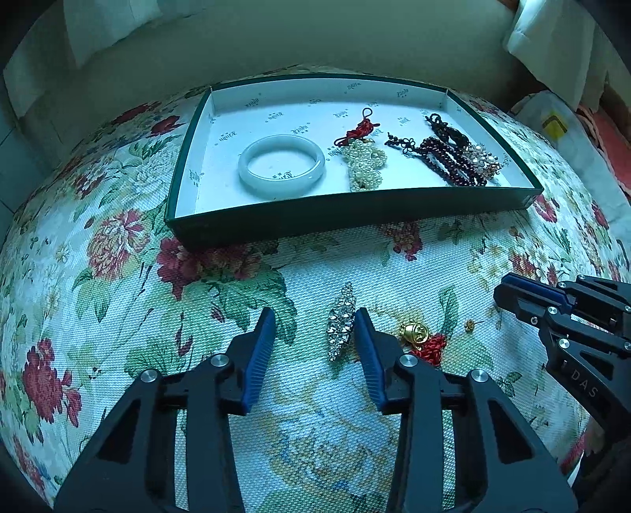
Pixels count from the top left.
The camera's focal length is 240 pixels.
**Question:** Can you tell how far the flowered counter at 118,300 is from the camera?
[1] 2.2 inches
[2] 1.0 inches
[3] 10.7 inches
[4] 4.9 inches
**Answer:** [4] 4.9 inches

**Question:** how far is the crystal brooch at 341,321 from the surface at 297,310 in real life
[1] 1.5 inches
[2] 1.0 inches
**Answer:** [2] 1.0 inches

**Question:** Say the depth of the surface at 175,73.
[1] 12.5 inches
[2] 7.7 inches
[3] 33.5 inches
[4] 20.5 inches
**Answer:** [1] 12.5 inches

